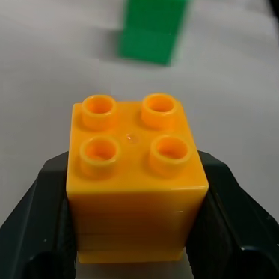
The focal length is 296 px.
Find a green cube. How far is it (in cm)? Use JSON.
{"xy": [155, 15], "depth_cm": 13.9}
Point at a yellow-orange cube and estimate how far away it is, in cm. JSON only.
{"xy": [135, 177], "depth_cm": 6.7}
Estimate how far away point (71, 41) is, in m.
0.162
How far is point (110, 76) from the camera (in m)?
0.144
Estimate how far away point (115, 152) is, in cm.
6.9
